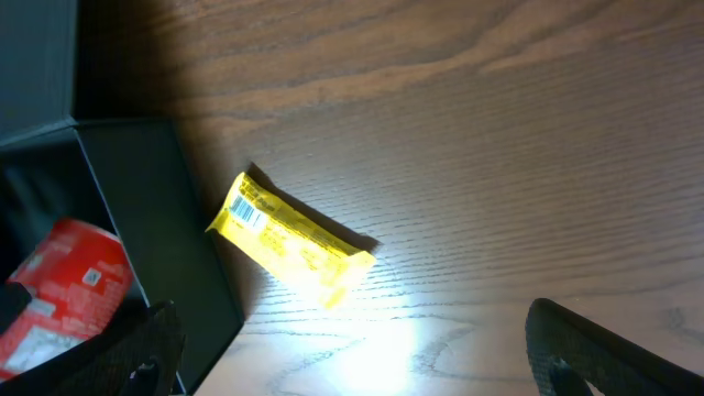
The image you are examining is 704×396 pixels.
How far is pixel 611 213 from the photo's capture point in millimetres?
232

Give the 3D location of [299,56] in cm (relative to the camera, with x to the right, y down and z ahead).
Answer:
(-3.3, -9.4, 24.0)

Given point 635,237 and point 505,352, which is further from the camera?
point 505,352

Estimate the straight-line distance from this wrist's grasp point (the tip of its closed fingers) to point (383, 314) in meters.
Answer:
0.196

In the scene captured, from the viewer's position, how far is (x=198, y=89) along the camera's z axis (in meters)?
0.258

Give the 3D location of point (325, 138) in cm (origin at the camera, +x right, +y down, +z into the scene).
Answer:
(-1.7, -4.1, 25.1)

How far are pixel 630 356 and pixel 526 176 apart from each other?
0.189m

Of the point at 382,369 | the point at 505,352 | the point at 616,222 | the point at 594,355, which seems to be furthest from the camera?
the point at 382,369

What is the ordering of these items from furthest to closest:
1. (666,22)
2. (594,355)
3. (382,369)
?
(382,369) > (666,22) > (594,355)

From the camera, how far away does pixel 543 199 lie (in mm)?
237

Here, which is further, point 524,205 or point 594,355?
point 524,205

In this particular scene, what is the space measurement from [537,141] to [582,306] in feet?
0.407

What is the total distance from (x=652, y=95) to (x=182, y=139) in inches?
12.34

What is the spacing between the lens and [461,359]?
27.9cm

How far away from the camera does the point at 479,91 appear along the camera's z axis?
22.6 centimetres

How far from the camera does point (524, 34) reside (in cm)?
21.4

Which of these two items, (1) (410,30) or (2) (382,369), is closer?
(1) (410,30)

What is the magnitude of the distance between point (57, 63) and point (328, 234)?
0.192 meters

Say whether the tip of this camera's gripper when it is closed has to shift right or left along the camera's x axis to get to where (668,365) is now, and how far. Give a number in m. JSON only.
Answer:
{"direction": "right", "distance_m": 0.055}

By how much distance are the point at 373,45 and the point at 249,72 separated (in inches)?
3.46

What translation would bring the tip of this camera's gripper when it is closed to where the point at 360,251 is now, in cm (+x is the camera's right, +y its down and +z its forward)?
(0.9, 0.5, 16.7)

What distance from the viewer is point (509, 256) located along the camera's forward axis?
251 mm

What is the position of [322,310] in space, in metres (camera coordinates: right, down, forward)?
(-0.021, 0.092, 0.289)

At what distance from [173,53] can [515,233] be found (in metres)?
0.273

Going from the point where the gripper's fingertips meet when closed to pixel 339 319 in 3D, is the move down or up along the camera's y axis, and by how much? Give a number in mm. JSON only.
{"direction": "down", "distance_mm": 65}

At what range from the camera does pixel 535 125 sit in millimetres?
226

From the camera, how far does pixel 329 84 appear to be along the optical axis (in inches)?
9.50
